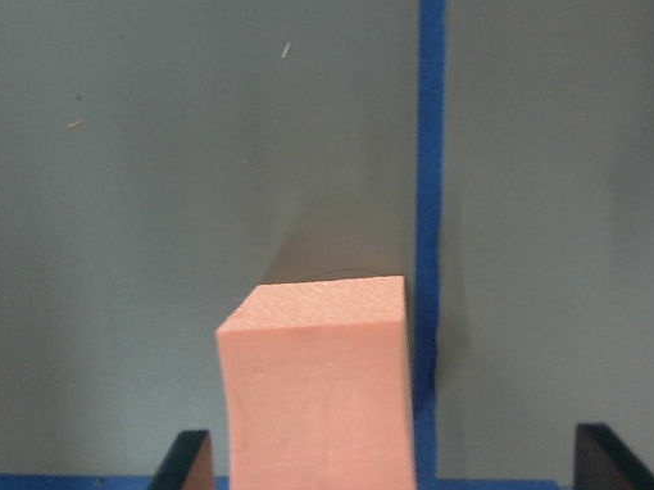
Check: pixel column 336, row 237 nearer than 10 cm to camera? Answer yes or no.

No.

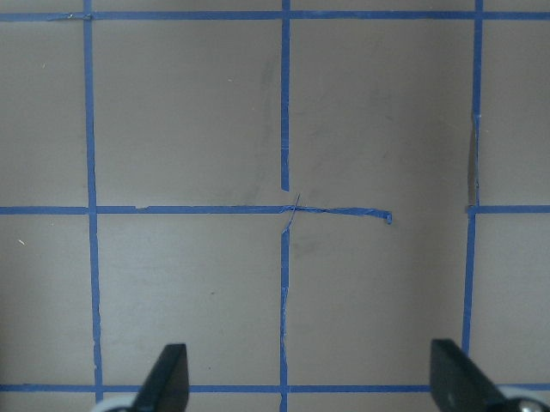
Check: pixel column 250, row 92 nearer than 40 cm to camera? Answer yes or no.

No.

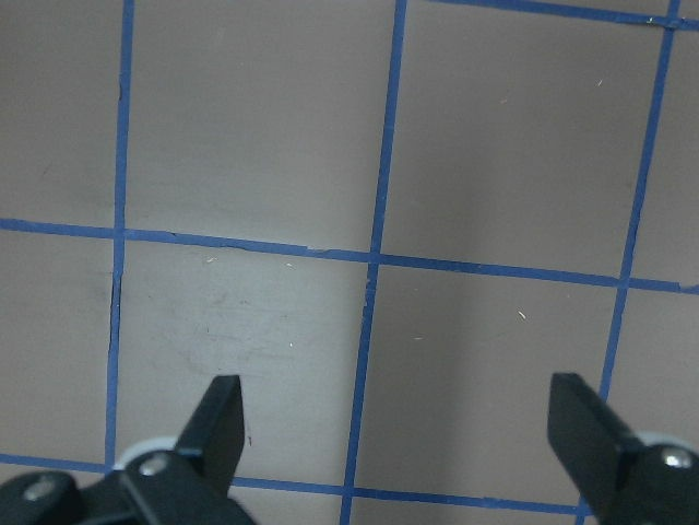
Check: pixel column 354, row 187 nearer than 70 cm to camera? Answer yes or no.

Yes.

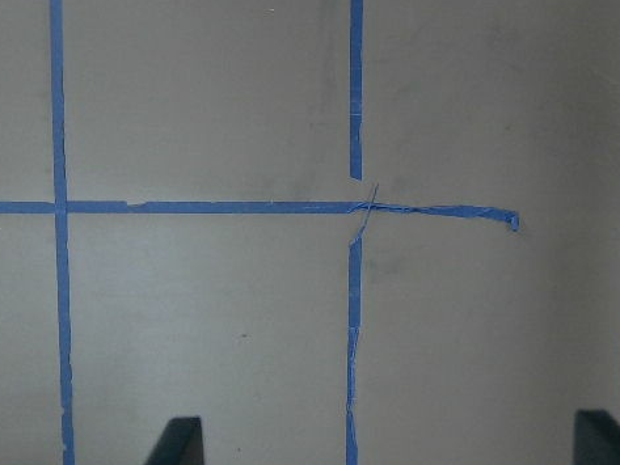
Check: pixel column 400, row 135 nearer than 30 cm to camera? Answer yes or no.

No.

